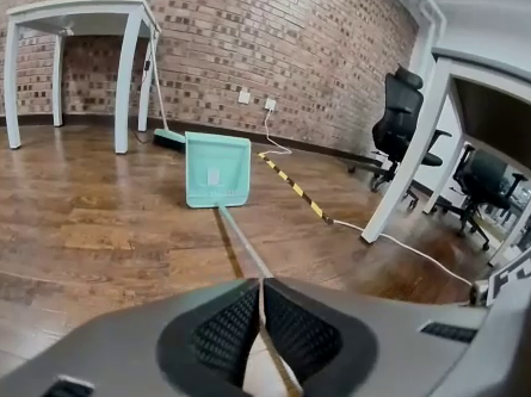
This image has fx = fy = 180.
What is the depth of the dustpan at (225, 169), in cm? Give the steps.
Physical size ~ 22.9 cm
Endpoints: (185, 169), (249, 169)
Apparent size = 249 - 185 = 64 px
Depth = focal length * physical size / apparent size = 180 * 22.9 / 64 = 64.4 cm
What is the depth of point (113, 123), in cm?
112.6
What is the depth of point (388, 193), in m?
0.563
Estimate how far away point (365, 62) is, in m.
1.534
